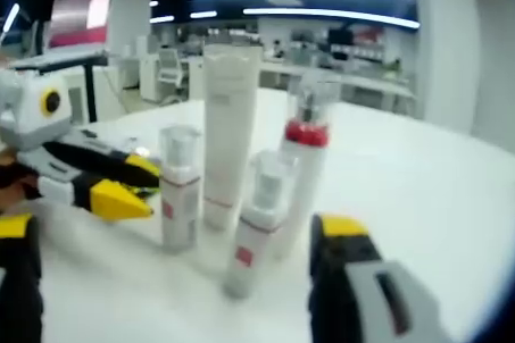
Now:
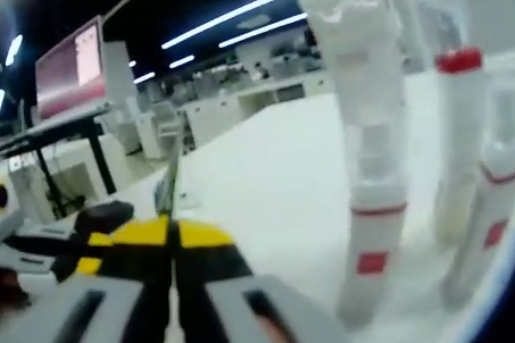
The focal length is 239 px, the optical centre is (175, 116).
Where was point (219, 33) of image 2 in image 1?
[247, 0]
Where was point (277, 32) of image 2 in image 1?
[304, 18]
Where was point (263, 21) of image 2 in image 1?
[292, 3]
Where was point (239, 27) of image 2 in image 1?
[267, 1]
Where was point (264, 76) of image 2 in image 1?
[276, 55]
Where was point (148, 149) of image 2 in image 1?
[144, 89]
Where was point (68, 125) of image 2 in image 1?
[68, 61]
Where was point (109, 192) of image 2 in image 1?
[91, 120]
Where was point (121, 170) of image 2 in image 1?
[106, 103]
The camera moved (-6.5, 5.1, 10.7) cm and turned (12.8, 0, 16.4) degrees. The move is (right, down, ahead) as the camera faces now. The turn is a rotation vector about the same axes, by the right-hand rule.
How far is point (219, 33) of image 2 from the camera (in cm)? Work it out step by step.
In image 1: (247, 0)
Lens distortion: too large to triangulate
Depth ≈ 535.5 cm
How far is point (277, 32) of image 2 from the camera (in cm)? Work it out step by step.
In image 1: (304, 18)
Lens distortion: too large to triangulate
Depth ≈ 484.7 cm
